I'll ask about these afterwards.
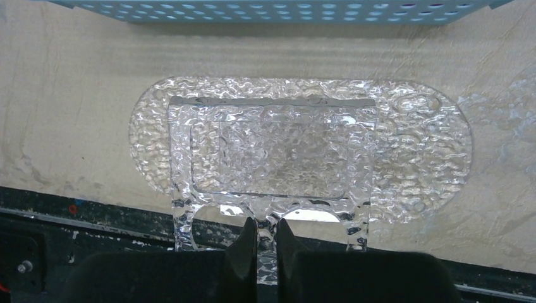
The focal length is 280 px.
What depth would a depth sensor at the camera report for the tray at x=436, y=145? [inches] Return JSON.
{"value_in": 8.5}
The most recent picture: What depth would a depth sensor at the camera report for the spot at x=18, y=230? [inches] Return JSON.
{"value_in": 11.9}
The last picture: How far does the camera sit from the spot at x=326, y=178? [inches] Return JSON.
{"value_in": 5.2}
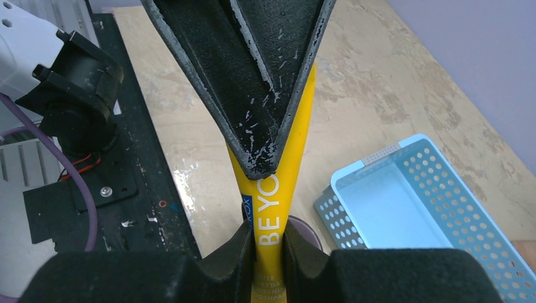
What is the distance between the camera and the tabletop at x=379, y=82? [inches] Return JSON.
{"value_in": 23.7}
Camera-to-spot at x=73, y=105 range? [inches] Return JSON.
{"value_in": 10.3}
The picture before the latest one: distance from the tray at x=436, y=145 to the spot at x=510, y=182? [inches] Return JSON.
{"value_in": 2.5}
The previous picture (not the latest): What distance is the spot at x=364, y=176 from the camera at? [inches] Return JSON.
{"value_in": 5.1}
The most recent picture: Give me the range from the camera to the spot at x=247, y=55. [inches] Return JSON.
{"value_in": 3.6}
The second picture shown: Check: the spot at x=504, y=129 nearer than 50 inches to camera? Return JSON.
{"value": true}
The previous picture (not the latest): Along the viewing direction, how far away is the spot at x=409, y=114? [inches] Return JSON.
{"value_in": 8.5}
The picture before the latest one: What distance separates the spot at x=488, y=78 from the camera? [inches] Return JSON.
{"value_in": 7.9}
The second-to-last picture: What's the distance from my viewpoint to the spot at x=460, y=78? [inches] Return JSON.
{"value_in": 8.0}
